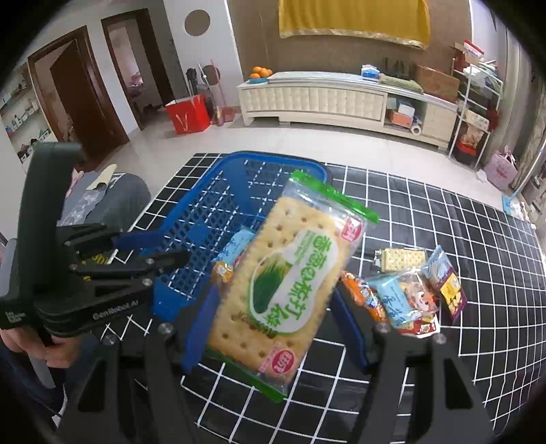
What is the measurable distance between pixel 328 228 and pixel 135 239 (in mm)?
171

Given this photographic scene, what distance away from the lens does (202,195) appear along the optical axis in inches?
11.60

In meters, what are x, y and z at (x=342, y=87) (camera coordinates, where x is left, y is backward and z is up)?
(-0.484, -1.149, 1.009)

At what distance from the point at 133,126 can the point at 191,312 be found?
330.2cm

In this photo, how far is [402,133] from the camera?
1240mm

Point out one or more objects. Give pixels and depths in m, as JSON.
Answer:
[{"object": "large cracker pack", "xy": [283, 283], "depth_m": 0.109}]

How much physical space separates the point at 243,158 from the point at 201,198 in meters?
0.094

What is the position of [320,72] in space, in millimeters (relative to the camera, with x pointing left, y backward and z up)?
(-376, -1274, 1260)

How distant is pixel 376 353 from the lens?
0.062 meters

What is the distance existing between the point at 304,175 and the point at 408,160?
55.49 inches

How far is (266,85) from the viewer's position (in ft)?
4.294

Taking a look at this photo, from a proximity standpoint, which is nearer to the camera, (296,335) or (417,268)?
(296,335)

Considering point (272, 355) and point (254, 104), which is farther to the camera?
point (254, 104)

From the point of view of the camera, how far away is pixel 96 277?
9.6 centimetres

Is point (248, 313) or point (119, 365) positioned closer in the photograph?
point (119, 365)

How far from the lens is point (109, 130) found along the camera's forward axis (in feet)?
6.670

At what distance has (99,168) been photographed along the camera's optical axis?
1.965 metres

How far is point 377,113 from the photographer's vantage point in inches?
47.76
